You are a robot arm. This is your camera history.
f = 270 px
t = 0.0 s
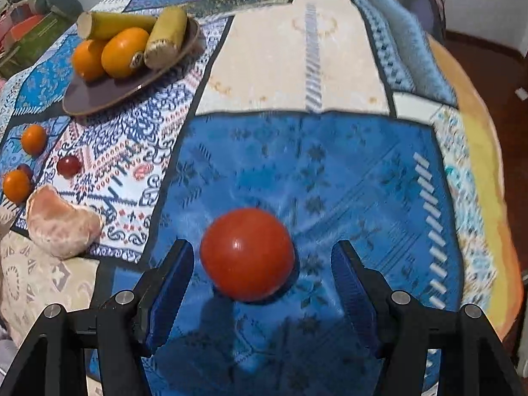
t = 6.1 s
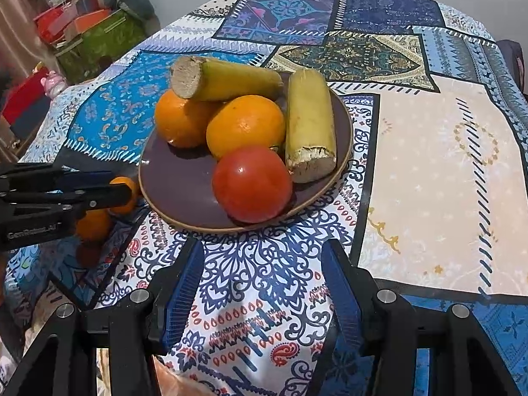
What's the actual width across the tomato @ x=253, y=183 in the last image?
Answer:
4.7 centimetres
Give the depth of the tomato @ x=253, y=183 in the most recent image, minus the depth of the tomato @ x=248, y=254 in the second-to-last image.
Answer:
3.5 centimetres
